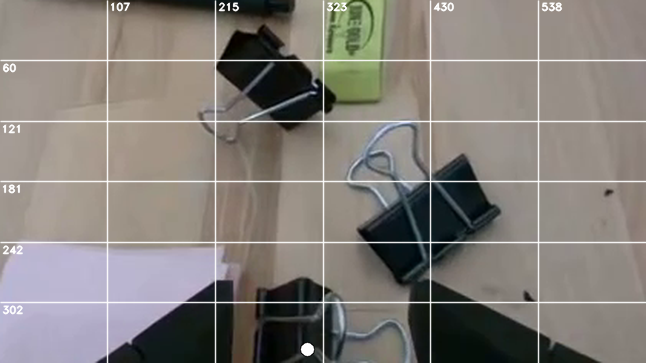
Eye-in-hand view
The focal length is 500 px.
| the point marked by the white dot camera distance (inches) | 5.1 |
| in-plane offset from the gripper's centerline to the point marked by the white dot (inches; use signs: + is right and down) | -0.1, 0.9 |
